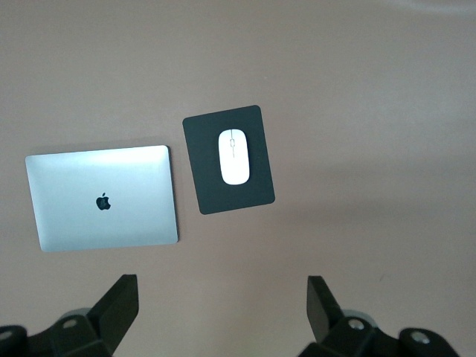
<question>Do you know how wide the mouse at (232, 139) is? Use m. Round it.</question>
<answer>approximately 0.06 m</answer>
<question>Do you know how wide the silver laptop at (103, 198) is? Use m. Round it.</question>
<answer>approximately 0.21 m</answer>
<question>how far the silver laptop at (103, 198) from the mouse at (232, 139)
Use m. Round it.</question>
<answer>approximately 0.30 m</answer>
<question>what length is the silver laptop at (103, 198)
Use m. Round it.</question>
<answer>approximately 0.30 m</answer>
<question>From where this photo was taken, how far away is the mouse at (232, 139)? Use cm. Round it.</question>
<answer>approximately 58 cm</answer>
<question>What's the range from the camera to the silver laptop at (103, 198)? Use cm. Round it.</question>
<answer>approximately 61 cm</answer>
